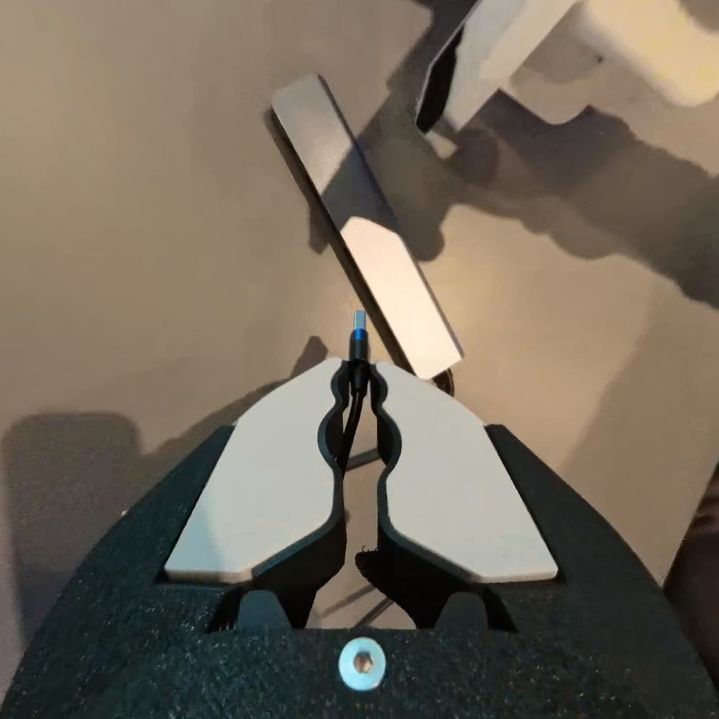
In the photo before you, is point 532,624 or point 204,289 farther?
point 204,289

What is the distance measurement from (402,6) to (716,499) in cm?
32.0

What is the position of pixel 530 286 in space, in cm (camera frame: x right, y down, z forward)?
(9.1, -3.6, 21.0)

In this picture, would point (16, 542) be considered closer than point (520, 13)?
No

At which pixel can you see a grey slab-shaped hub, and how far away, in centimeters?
(371, 240), 18.5 centimeters

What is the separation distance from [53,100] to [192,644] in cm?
20.7

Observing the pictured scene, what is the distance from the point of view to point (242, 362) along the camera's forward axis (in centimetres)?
17.7

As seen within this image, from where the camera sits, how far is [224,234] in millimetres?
178

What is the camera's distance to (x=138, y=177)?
0.563 ft

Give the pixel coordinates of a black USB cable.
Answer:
(358,350)

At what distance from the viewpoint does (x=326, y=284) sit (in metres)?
0.187

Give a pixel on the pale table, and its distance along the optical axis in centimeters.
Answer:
(98, 180), 16.8 centimeters

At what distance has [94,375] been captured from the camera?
16.4cm

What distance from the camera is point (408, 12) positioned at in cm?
20.1

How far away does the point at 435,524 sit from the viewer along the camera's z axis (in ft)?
0.223

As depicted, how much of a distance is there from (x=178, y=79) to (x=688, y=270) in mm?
281

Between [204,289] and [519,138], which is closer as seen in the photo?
[204,289]

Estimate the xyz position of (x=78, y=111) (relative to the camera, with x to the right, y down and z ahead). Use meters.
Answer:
(-0.112, -0.097, 0.168)

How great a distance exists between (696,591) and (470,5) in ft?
1.064

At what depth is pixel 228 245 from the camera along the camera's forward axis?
0.178 m
